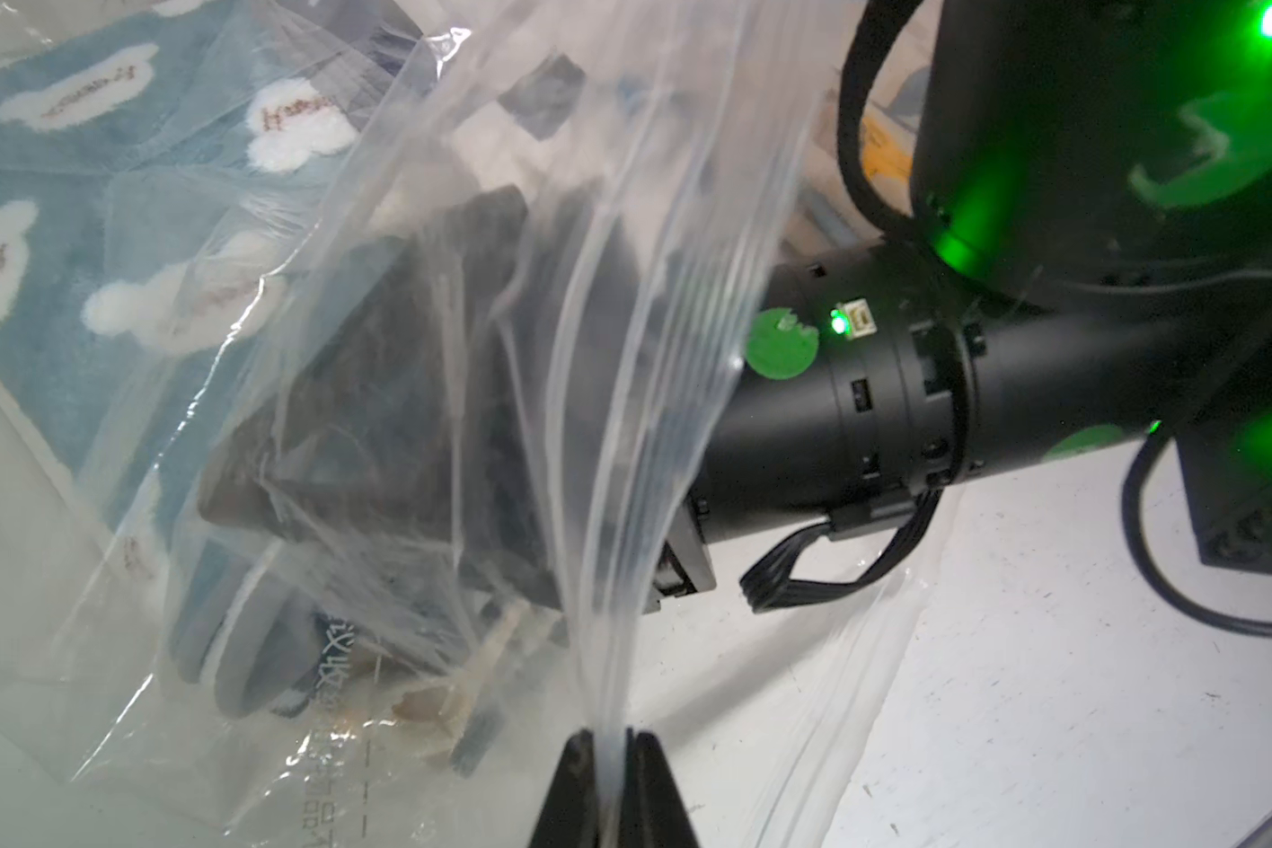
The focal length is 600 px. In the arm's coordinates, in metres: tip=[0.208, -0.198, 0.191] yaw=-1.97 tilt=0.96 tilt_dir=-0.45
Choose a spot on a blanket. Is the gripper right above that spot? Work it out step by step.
Blanket: at (71, 197)
Spot straight below the gripper: (617, 762)
Error right in the image ≈ -0.195 m
Error up in the image ≈ 0.171 m
Image right, in the arm's axes = (cos(yaw), sin(yaw)) = (cos(-1.97), sin(-1.97)) = (-0.389, -0.921)
Image up, in the arm's axes = (-sin(yaw), cos(yaw)) = (0.921, -0.389)
Move = error right · image right + error up · image up = -0.195 · (-0.389, -0.921) + 0.171 · (0.921, -0.389) = (0.233, 0.113) m
New position = tip + move = (0.208, -0.198) + (0.233, 0.113) = (0.441, -0.085) m
Distance to move = √(0.233² + 0.113²) = 0.259 m
Lined up (within 0.02 m)? 0.259 ≥ 0.02, so no
